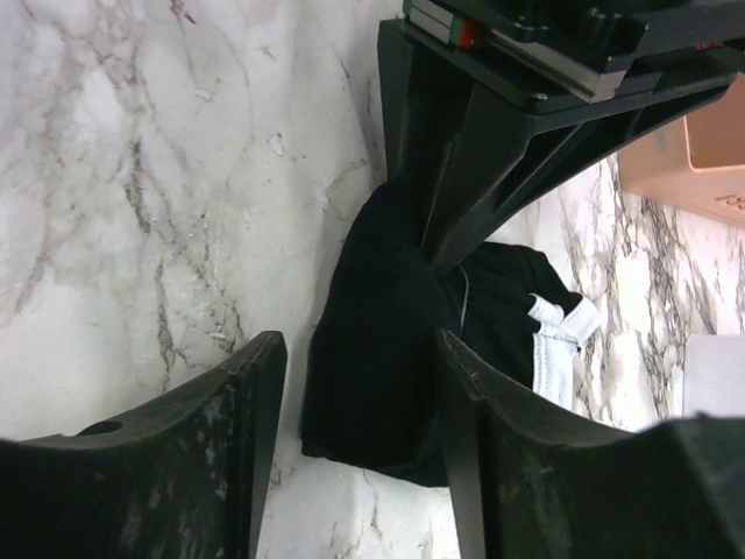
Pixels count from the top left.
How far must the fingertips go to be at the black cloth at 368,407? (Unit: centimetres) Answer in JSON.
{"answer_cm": 2}
